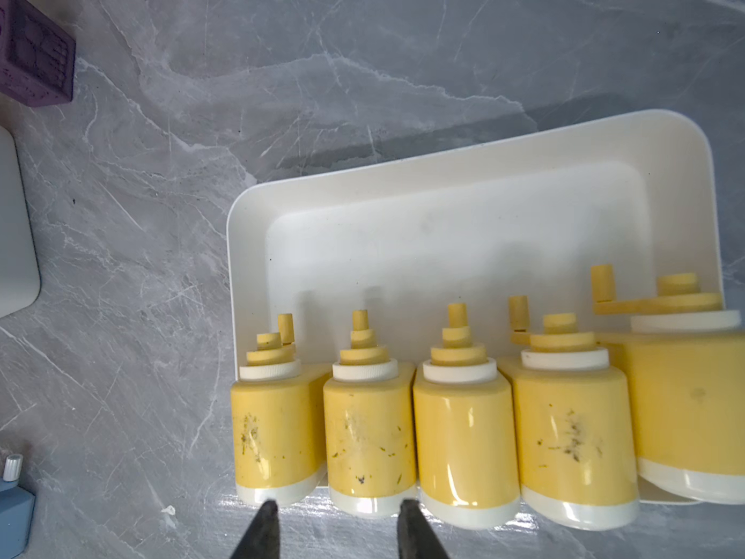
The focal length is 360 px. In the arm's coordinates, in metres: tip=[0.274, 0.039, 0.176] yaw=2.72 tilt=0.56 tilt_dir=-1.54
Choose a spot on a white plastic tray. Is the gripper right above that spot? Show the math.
White plastic tray: at (477, 224)
Going straight down, the gripper lands at: (385, 434)
Gap right in the image ≈ 0.049 m
Gap up in the image ≈ 0.113 m
Image right, in the arm's axes = (cos(yaw), sin(yaw)) = (cos(2.72), sin(2.72)) = (-0.912, 0.409)
Image up, in the arm's axes = (-sin(yaw), cos(yaw)) = (-0.409, -0.912)
Move = gap right × image right + gap up × image up = 0.049 × (-0.912, 0.409) + 0.113 × (-0.409, -0.912) = (-0.091, -0.083) m
Target = tip + move = (0.274, 0.039) + (-0.091, -0.083) = (0.183, -0.044) m
Distance to move = √((-0.091)² + (-0.083)²) = 0.123 m
Lined up (within 0.02 m)? 0.123 ≥ 0.02, so no
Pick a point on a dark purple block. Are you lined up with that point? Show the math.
Dark purple block: at (16, 50)
Going straight down, the gripper lands at: (385, 434)
Gap right in the image ≈ -0.312 m
Gap up in the image ≈ 0.258 m
Image right, in the arm's axes = (cos(yaw), sin(yaw)) = (cos(2.72), sin(2.72)) = (-0.912, 0.409)
Image up, in the arm's axes = (-sin(yaw), cos(yaw)) = (-0.409, -0.912)
Move = gap right × image right + gap up × image up = -0.312 × (-0.912, 0.409) + 0.258 × (-0.409, -0.912) = (0.179, -0.363) m
Target = tip + move = (0.274, 0.039) + (0.179, -0.363) = (0.453, -0.324) m
Distance to move = √(0.179² + (-0.363)²) = 0.405 m
Lined up (within 0.02 m)? 0.405 ≥ 0.02, so no
